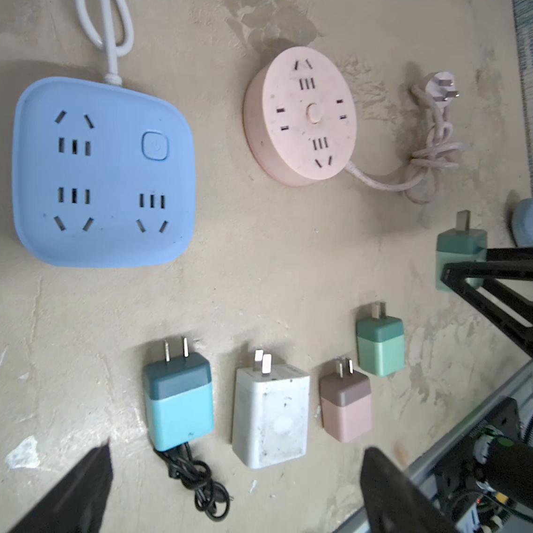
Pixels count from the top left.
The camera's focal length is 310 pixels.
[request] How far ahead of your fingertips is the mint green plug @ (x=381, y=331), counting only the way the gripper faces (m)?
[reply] 0.170 metres
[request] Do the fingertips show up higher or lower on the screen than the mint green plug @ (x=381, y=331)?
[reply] lower
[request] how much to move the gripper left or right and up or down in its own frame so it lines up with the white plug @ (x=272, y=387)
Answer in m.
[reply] 0.024 metres to the right, 0.104 metres down
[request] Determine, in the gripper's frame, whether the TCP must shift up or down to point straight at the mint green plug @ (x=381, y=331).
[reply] down
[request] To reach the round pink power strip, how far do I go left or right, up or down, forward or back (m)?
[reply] 0.048 metres to the right, 0.055 metres up, 0.201 metres forward
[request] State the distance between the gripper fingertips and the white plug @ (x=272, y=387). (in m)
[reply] 0.145 metres
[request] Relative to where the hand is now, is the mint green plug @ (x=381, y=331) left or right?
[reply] right
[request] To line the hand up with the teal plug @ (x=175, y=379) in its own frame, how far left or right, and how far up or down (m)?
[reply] 0.041 metres to the left, 0.076 metres down
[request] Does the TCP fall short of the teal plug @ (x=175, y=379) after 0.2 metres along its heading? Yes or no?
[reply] no
